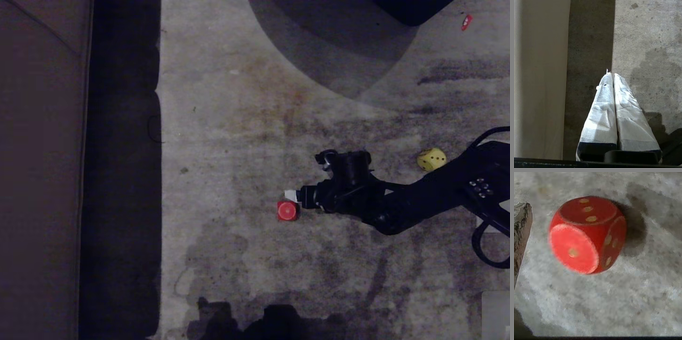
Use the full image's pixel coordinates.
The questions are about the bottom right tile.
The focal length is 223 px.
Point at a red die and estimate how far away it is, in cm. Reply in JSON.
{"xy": [587, 234], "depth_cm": 15.8}
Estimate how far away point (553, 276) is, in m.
0.299
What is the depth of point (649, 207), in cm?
17.8
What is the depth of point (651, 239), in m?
0.193
